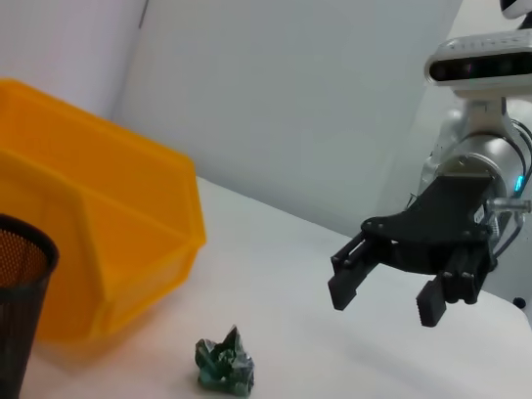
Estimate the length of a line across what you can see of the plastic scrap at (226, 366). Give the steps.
Physical span ≈ 3.8 cm
Edges: (198, 378), (250, 357)
Span in the image = √((250 - 198)² + (378 - 357)²) = 56 px
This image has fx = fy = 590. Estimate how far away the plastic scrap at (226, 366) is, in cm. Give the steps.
Depth = focal length · physical span / span in the image = 590 · 3.8 / 56 = 40.0 cm
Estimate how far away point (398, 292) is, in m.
0.688
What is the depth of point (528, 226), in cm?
203.2
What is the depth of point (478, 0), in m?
2.562
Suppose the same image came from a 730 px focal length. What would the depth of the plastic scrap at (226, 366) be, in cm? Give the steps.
Depth = focal length · physical span / span in the image = 730 · 3.8 / 56 = 49.5 cm
